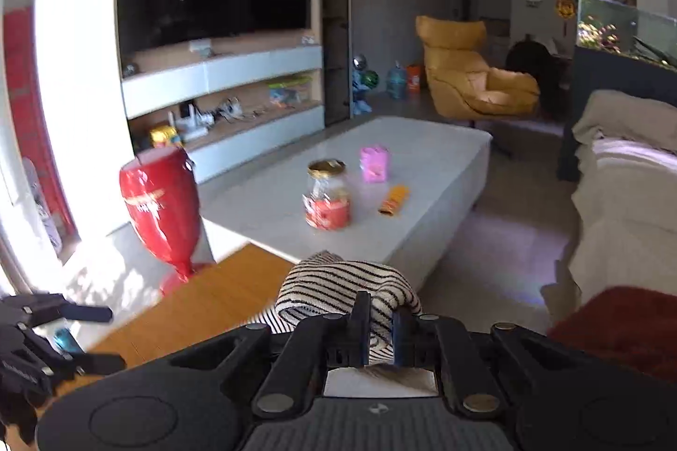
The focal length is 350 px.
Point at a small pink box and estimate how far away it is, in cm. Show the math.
Position in the image: (373, 157)
Endpoints: (374, 145), (374, 182)
Apparent size = 182 - 145 = 37 px
True size ≈ 10.9 cm
Depth = focal length * true size / apparent size = 350 * 10.9 / 37 = 103.1 cm
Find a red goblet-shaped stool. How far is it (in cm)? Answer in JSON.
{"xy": [157, 182], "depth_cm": 84.9}
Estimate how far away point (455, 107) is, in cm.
207.7
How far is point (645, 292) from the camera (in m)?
0.48
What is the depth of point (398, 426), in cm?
5.0
